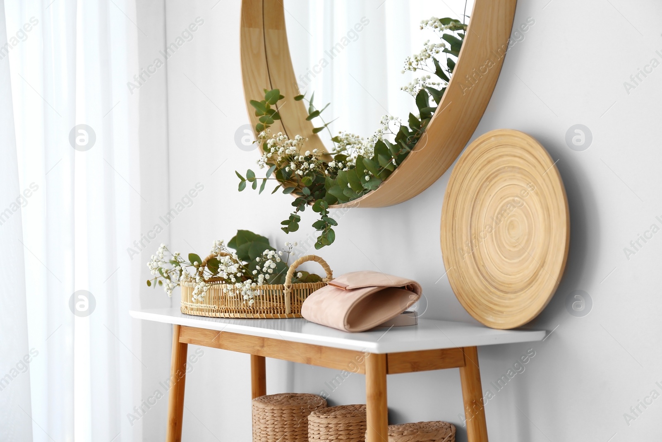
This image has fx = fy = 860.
Query: Estimate the physical length of the round woven wall plate from the picture. (Unit: cm) Use a full sentence.
Result: Along its longest axis, the round woven wall plate measures 37 cm.
Query: From where the camera stands, is the woven storage basket at (263, 302) or the white tabletop closer? Use a full sentence.
Result: Checking the woven storage basket at (263, 302) against the white tabletop, the one with less depth is the white tabletop.
Query: Where along the depth axis is the round woven wall plate, counting from the camera in cm? Use a full sentence.
Result: The z-distance from the camera to the round woven wall plate is 164 cm.
